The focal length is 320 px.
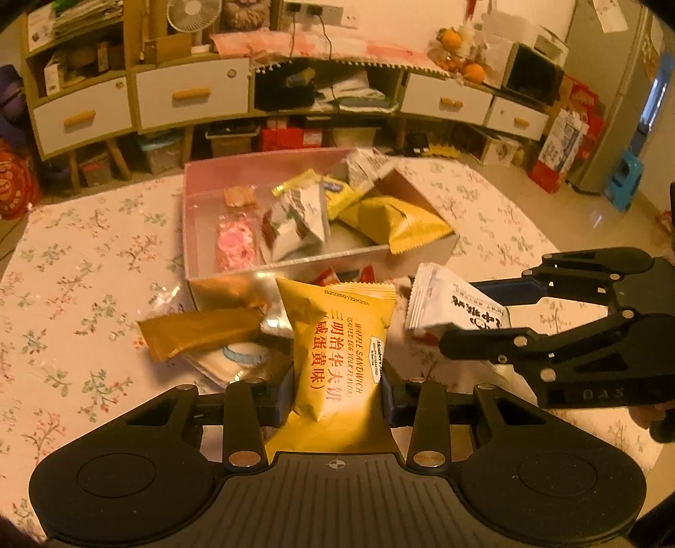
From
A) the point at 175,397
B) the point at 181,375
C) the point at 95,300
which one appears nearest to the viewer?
the point at 175,397

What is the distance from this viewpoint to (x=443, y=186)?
458 millimetres

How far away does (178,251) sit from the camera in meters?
0.294

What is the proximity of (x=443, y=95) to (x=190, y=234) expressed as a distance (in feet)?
3.883

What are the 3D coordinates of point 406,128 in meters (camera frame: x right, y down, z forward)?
(0.292, -0.703, 1.207)

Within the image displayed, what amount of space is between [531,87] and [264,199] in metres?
1.525

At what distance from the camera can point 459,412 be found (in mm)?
92

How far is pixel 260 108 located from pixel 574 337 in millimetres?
1066

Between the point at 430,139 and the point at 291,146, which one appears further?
the point at 430,139

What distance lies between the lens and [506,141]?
4.231 ft

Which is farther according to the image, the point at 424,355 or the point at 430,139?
the point at 430,139

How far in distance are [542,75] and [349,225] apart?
5.039 ft

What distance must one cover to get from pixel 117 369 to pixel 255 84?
951mm

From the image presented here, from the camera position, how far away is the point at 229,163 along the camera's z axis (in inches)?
13.55

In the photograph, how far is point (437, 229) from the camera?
0.922 feet

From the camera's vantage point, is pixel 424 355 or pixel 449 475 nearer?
pixel 449 475

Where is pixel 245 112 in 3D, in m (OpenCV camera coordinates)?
(-0.307, -0.588, 0.885)

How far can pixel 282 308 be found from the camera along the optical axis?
239 millimetres

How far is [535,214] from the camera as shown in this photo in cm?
117.1

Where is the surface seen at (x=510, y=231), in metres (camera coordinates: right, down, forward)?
(0.252, -0.088, 0.408)

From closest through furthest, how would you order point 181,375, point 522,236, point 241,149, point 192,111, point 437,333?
point 437,333 → point 181,375 → point 522,236 → point 192,111 → point 241,149

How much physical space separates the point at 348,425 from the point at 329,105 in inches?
43.26

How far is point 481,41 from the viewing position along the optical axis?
1.006 m
